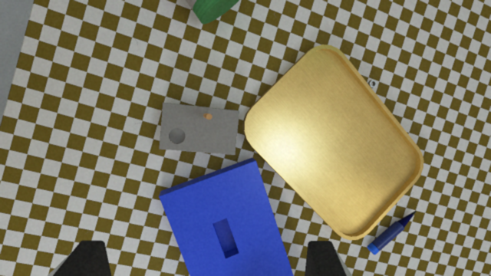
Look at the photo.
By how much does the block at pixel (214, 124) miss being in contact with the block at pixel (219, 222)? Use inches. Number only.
0.6
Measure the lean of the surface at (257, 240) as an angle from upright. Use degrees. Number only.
90
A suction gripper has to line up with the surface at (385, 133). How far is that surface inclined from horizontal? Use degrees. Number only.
0
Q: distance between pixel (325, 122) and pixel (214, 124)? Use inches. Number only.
5.8
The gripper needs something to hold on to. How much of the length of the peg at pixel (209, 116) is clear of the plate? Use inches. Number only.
2.6
